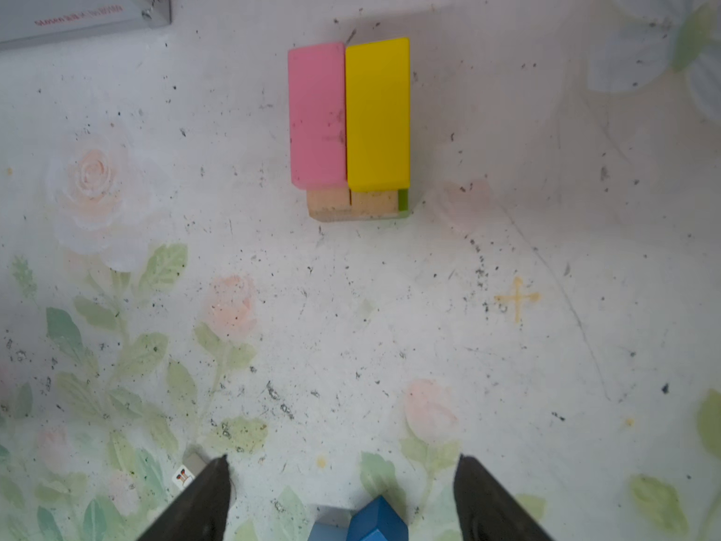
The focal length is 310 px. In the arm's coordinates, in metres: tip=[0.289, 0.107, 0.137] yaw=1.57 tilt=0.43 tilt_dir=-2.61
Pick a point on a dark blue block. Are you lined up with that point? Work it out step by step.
Dark blue block: pixel (377, 530)
Where the gripper would land: (381, 355)
Error right in the image ≈ 0.001 m
Error up in the image ≈ -0.098 m
Image right, in the arm's axes = (cos(yaw), sin(yaw)) = (cos(1.57), sin(1.57)) = (0.001, 1.000)
Image up, in the arm's axes = (-sin(yaw), cos(yaw)) = (-1.000, 0.001)
Move = error right × image right + error up × image up = 0.001 × (0.001, 1.000) + (-0.098) × (-1.000, 0.001) = (0.098, 0.001) m
Target = tip + move = (0.289, 0.107) + (0.098, 0.001) = (0.387, 0.108) m
Length of the move = √(0.098² + 0.001²) = 0.098 m
Lined up (within 0.02 m)? 0.098 ≥ 0.02, so no
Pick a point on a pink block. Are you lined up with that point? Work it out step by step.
Pink block: pixel (315, 63)
Where the gripper would land: (381, 355)
Error right in the image ≈ -0.026 m
Error up in the image ≈ 0.149 m
Image right, in the arm's axes = (cos(yaw), sin(yaw)) = (cos(1.57), sin(1.57)) = (0.001, 1.000)
Image up, in the arm's axes = (-sin(yaw), cos(yaw)) = (-1.000, 0.001)
Move = error right × image right + error up × image up = -0.026 × (0.001, 1.000) + 0.149 × (-1.000, 0.001) = (-0.149, -0.026) m
Target = tip + move = (0.289, 0.107) + (-0.149, -0.026) = (0.140, 0.081) m
Length of the move = √((-0.149)² + (-0.026)²) = 0.151 m
Lined up (within 0.02 m)? 0.151 ≥ 0.02, so no
